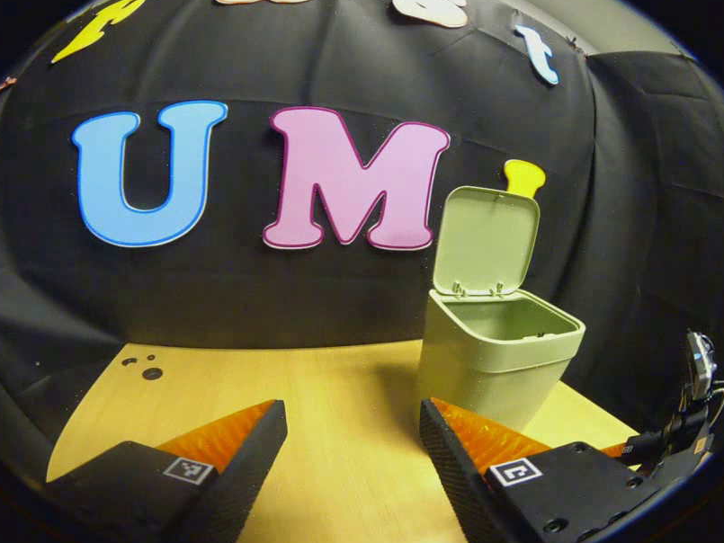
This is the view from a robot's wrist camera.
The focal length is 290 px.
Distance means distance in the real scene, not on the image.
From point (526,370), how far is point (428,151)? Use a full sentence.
A string stretched from point (526,370) to point (428,151) would measure 475 millimeters.
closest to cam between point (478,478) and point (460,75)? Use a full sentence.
Measured from the camera, the closer of point (478,478) and point (460,75) is point (478,478).
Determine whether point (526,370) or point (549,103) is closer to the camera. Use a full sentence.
Comparing how far point (526,370) and point (549,103) are from the camera, the nearer is point (526,370).
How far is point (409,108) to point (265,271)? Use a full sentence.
From point (409,108) to point (265,271) it is 471 millimeters.
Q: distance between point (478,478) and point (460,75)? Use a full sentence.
As the crow flies, point (478,478) to point (460,75) is 719 millimeters.
